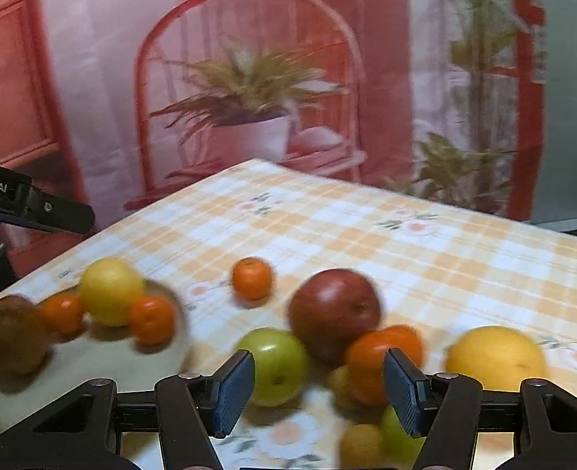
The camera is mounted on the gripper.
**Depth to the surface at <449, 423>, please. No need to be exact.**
0.07 m.

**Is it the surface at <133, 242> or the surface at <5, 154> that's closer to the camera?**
The surface at <133, 242>.

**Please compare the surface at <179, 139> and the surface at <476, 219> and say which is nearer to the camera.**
The surface at <476, 219>.

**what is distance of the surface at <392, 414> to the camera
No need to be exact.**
0.18 m.

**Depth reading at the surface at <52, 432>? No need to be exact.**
0.06 m.

